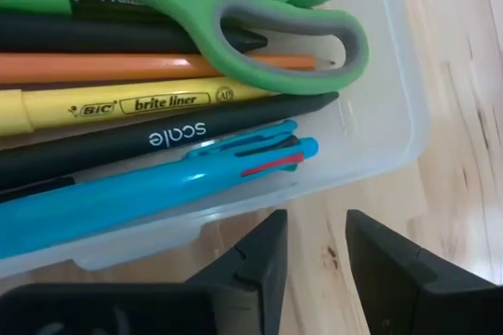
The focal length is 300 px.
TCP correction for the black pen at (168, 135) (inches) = 1.9 to the left; 1.3 up
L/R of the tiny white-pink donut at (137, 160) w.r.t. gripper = Not in view.
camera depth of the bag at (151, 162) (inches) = Not found.
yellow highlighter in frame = Yes.
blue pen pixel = (150, 186)
